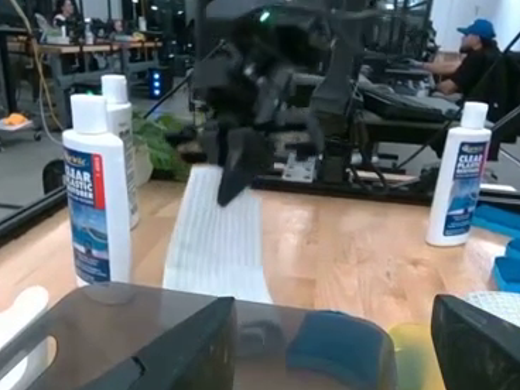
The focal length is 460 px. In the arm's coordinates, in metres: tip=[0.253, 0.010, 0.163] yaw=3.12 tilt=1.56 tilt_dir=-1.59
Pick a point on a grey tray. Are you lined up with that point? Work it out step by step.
Grey tray: pixel (288, 375)
Where the gripper would land if lowered straight down: below the picture
Gap right in the picture ≈ -0.002 m
Gap up in the picture ≈ 0.145 m
Picture right, in the arm's axes = (cos(yaw), sin(yaw)) = (cos(3.12), sin(3.12)) = (-1.000, 0.022)
Picture up, in the arm's axes = (-sin(yaw), cos(yaw)) = (-0.022, -1.000)
Move = gap right × picture right + gap up × picture up = -0.002 × (-1.000, 0.022) + 0.145 × (-0.022, -1.000) = (-0.001, -0.145) m
Target = tip + move = (0.253, 0.010) + (-0.001, -0.145) = (0.252, -0.135) m
Distance to move = √((-0.001)² + (-0.145)²) = 0.145 m
Lined up (within 0.02 m)? 0.145 ≥ 0.02, so no
